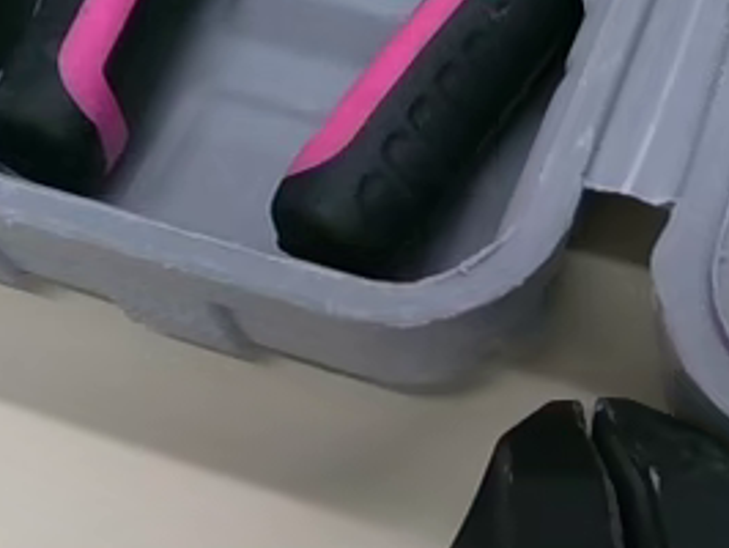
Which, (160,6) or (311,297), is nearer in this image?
(311,297)

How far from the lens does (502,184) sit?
0.104 meters

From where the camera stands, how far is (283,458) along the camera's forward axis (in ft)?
0.341

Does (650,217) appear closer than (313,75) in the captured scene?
Yes

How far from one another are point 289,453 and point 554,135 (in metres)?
0.039

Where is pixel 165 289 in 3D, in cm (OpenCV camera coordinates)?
(-1.7, 0.2, 9.7)

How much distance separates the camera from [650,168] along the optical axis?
0.089 meters

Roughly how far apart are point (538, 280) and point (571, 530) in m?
0.024

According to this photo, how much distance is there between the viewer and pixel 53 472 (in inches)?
4.22

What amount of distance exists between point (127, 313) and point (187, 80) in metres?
0.028

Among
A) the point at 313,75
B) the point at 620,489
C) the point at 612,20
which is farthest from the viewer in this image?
the point at 313,75

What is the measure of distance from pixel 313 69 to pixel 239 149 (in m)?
0.012

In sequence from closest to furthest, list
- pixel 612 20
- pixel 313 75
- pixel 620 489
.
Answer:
pixel 620 489 → pixel 612 20 → pixel 313 75

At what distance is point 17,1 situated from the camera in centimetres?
12.5

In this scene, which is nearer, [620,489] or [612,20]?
[620,489]

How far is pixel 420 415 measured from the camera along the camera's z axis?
0.339ft

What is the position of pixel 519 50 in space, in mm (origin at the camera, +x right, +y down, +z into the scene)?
(15, -21, 101)

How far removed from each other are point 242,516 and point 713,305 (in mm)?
49

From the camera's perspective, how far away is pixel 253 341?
0.340 feet

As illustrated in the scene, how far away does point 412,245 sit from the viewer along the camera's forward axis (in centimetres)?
9.9

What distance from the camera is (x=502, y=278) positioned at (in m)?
0.086

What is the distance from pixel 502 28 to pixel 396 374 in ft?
0.110

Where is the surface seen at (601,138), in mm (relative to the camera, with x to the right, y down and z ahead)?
(21, -12, 92)
